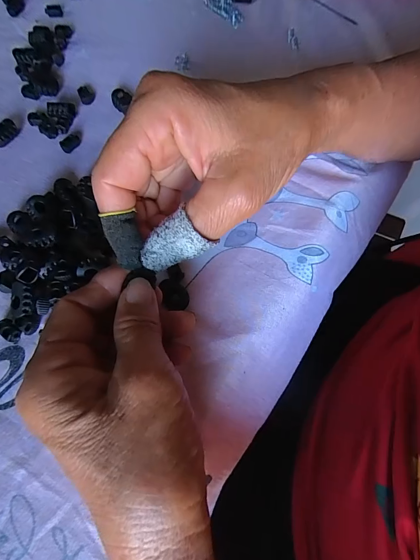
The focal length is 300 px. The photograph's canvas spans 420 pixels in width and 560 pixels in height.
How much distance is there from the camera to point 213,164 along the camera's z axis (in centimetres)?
14.6

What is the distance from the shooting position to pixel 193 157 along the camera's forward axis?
0.477 feet

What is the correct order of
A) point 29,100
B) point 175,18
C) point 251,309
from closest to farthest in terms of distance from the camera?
1. point 251,309
2. point 29,100
3. point 175,18

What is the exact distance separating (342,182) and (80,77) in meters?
0.25

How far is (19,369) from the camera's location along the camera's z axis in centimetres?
17.5

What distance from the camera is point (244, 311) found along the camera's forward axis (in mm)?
201

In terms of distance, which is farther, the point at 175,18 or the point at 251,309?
the point at 175,18

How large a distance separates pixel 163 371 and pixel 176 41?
0.33 m

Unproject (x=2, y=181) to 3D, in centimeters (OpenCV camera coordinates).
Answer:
(-16.0, -7.5, 23.1)

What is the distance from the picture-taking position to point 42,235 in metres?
0.19

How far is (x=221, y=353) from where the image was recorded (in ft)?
0.61

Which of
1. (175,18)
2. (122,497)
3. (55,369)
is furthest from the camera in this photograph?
(175,18)

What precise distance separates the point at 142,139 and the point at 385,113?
0.16m

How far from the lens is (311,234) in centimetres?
22.7

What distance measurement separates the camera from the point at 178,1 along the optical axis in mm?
341

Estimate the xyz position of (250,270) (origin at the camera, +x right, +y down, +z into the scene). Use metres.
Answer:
(0.028, -0.006, 0.215)

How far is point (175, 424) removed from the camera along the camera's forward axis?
109 mm

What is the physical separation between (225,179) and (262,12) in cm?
30.7

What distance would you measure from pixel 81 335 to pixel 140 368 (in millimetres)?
40

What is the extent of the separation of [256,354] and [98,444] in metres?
0.12

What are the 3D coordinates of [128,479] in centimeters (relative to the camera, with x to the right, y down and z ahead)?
(-2.7, 6.7, 9.6)

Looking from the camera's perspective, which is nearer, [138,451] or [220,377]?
[138,451]

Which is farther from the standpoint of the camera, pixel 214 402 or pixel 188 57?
pixel 188 57
